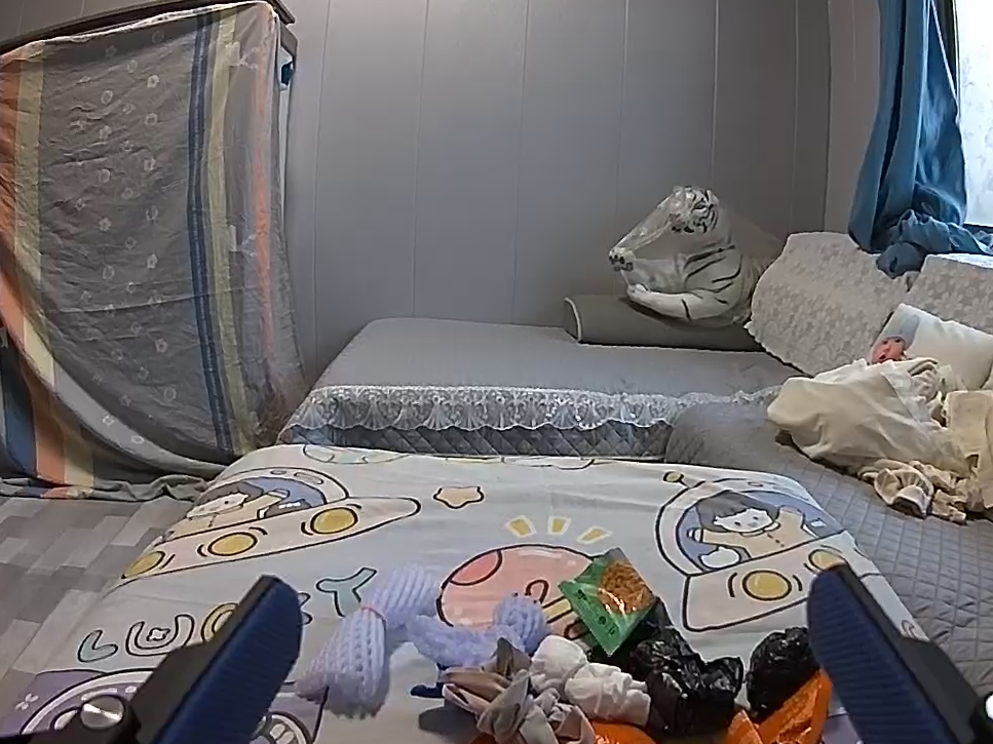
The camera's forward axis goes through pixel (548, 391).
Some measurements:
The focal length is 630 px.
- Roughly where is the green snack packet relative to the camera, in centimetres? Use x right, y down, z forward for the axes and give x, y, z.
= (4.1, 14.8, 46.6)
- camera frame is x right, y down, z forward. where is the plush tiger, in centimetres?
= (48.6, -53.1, 232.1)
